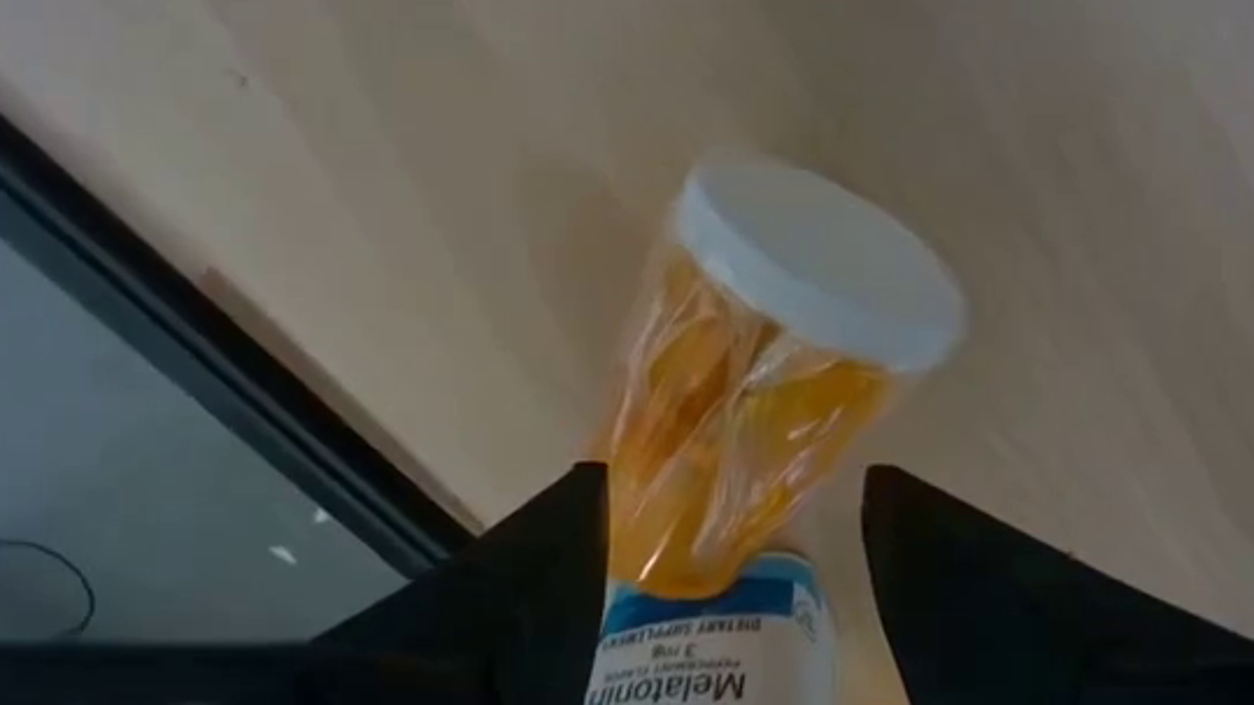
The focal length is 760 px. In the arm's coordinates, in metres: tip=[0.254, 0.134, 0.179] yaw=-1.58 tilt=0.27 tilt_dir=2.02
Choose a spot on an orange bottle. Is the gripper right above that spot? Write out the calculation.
Orange bottle: at (759, 378)
Where the gripper would land: (766, 452)
Offset right in the image ≈ -0.002 m
Offset up in the image ≈ 0.013 m
Image right, in the arm's axes = (cos(yaw), sin(yaw)) = (cos(-1.58), sin(-1.58)) = (-0.009, -1.000)
Image up, in the arm's axes = (-sin(yaw), cos(yaw)) = (1.000, -0.009)
Move = offset right * image right + offset up * image up = -0.002 * (-0.009, -1.000) + 0.013 * (1.000, -0.009) = (0.013, 0.002) m
Goal = tip + move = (0.254, 0.134) + (0.013, 0.002) = (0.267, 0.136) m
Distance to move = sqrt(0.013^2 + 0.002^2) = 0.013 m
Lined up (within 0.02 m)? 0.013 < 0.02, so yes
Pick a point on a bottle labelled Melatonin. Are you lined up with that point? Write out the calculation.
Bottle labelled Melatonin: at (701, 696)
Where the gripper would land: (766, 452)
Offset right in the image ≈ -0.009 m
Offset up in the image ≈ -0.049 m
Image right, in the arm's axes = (cos(yaw), sin(yaw)) = (cos(-1.58), sin(-1.58)) = (-0.009, -1.000)
Image up, in the arm's axes = (-sin(yaw), cos(yaw)) = (1.000, -0.009)
Move = offset right * image right + offset up * image up = -0.009 * (-0.009, -1.000) + (-0.049) * (1.000, -0.009) = (-0.049, 0.009) m
Goal = tip + move = (0.254, 0.134) + (-0.049, 0.009) = (0.205, 0.143) m
Distance to move = sqrt((-0.049)^2 + 0.009^2) = 0.050 m
Lined up (within 0.02 m)? 0.050 >= 0.02, so no
